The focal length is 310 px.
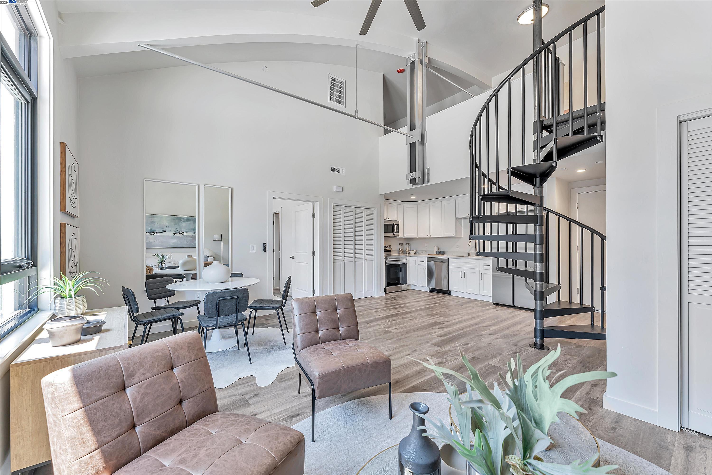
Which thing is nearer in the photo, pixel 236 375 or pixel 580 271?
pixel 236 375

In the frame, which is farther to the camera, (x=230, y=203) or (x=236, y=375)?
(x=230, y=203)

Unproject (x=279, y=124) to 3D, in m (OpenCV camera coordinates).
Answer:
(-1.35, -2.00, 5.45)

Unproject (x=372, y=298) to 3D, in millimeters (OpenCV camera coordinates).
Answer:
(355, 1296, 6539)

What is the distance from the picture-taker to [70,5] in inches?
109

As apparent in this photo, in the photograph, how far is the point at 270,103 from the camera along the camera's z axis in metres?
5.33

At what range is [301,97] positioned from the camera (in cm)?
446

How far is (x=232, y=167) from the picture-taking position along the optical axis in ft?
16.2

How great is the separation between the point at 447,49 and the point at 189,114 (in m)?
4.29

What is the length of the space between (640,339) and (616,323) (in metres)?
0.16

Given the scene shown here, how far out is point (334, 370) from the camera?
1.98 m

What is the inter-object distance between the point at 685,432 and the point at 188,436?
2.95 meters

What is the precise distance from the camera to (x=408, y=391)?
252 centimetres

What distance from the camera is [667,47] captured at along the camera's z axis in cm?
204

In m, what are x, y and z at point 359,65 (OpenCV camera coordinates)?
(0.07, -3.51, 6.29)

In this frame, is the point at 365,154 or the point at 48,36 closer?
the point at 48,36

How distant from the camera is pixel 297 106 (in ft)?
18.5

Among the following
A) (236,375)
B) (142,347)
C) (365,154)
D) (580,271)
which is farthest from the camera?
(365,154)

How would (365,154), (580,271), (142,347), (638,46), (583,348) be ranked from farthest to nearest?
(365,154) → (580,271) → (583,348) → (638,46) → (142,347)

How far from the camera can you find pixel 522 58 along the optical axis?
18.2ft

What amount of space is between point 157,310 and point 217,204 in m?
1.84

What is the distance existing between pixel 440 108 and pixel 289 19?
5.12 metres

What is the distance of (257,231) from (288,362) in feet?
8.52
